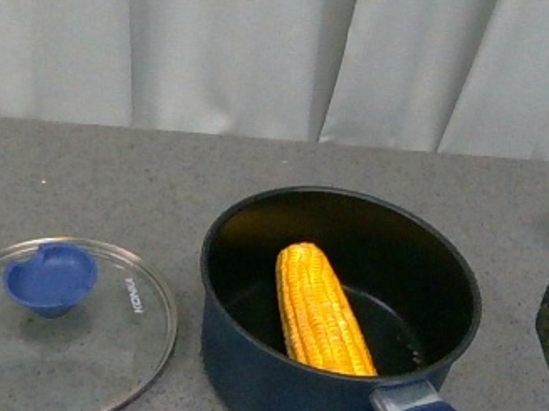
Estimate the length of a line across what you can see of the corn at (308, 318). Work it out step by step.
Physical span ≈ 4.3 cm
Edge pixels: (283, 329), (347, 304)
Apparent span = √((347 - 283)² + (329 - 304)²) = 69 px
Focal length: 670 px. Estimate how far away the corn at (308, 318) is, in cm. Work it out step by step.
Distance from the camera = focal length × physical span / apparent span = 670 × 4.3 / 69 = 41.8 cm
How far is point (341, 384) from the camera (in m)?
0.350
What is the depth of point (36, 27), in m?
0.663
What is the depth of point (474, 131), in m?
0.702
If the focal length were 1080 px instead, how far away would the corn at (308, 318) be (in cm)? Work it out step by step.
Distance from the camera = focal length × physical span / apparent span = 1080 × 4.3 / 69 = 67.3 cm
